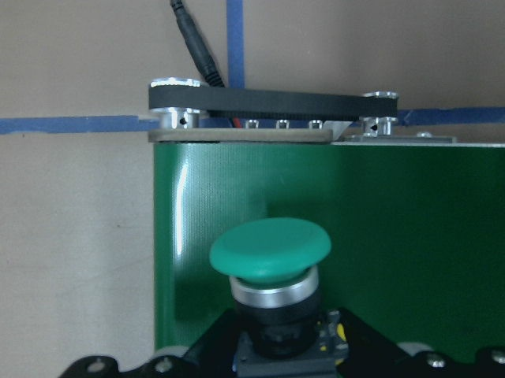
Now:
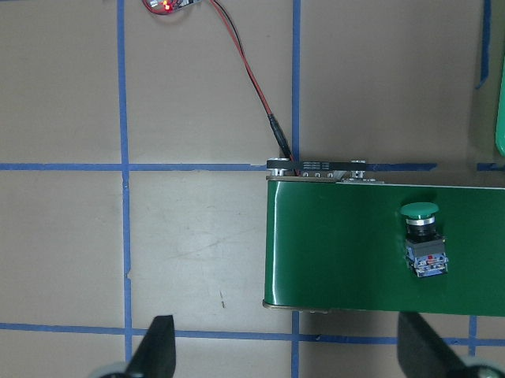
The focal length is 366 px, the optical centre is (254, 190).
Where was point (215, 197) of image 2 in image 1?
[63, 191]
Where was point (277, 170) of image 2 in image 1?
[176, 113]
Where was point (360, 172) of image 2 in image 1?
[386, 122]
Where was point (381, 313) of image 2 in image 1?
out of view
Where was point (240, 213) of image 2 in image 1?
[120, 224]
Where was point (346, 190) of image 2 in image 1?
[362, 161]
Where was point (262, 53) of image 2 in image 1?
out of view
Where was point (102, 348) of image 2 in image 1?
out of view
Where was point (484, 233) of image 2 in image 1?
out of view
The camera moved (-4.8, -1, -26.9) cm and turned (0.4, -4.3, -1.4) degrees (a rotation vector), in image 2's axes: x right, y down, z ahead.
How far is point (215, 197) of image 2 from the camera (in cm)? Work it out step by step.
Same point in image 1: (63, 191)
Lens distortion: small
Without the rotation = (63, 191) rotated by (-0.4, 4.3, 1.4) degrees = (97, 189)
Parallax in x = 97 − 215 = -118 px
Pixels from centre = 97 − 254 = -157 px
Depth = (focal length × move right − pixels from centre × move ahead) ÷ parallax = (366 × (-4.8) − (-157) × (-26.9)) ÷ (-118) = (-1756.8 − 4223.3) ÷ (-118) = -5980.1 ÷ (-118) = 50.7 cm
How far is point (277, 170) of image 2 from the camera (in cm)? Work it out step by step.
Same point in image 1: (176, 113)
Lens distortion: small
Without the rotation = (176, 113) rotated by (-0.4, 4.3, 1.4) degrees = (206, 115)
Parallax in x = 206 − 277 = -71 px
Pixels from centre = 206 − 254 = -48 px
Depth = (focal length × move right − pixels from centre × move ahead) ÷ parallax = (366 × (-4.8) − (-48) × (-26.9)) ÷ (-71) = (-1756.8 − 1291.2) ÷ (-71) = -3048 ÷ (-71) = 42.9 cm
